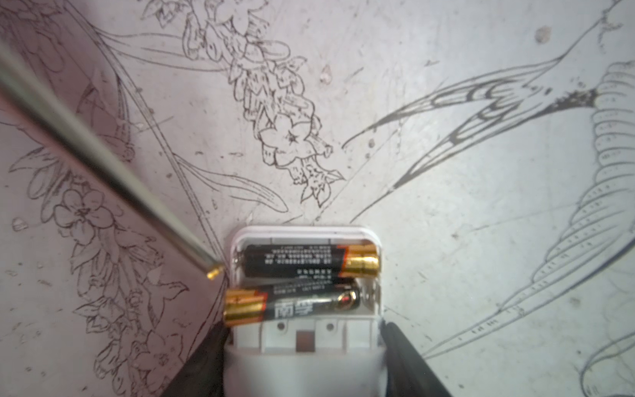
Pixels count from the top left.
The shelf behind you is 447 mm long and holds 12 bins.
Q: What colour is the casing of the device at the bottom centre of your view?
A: The casing is white.
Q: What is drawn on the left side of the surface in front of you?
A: Flowers and leaves are drawn there in dark outlines.
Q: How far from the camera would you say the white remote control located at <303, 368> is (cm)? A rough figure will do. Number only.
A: 8
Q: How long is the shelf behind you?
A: The shelf behind you is 447 mm long.
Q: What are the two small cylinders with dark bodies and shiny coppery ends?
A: Batteries
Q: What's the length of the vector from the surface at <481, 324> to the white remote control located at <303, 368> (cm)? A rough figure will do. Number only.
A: 7
